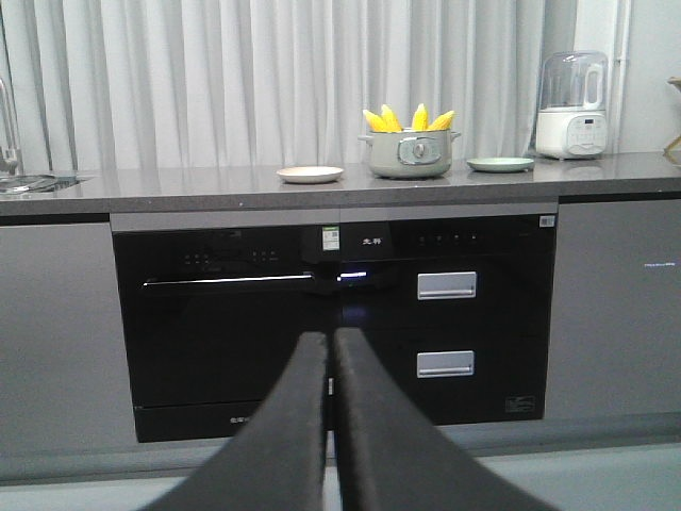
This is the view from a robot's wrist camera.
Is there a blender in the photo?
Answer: Yes, there is.
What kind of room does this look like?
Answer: A kitchen
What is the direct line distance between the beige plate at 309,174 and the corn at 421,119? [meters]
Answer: 0.38
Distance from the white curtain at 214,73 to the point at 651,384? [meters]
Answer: 1.75
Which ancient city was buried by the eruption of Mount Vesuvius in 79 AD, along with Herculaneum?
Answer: Pompeii
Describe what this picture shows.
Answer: A kitchen counter holds a pot with yellow corn sticking out of it, two plates and a white blender, above a black built-in appliance and grey cabinets.
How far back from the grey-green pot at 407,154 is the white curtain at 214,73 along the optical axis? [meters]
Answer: 0.47
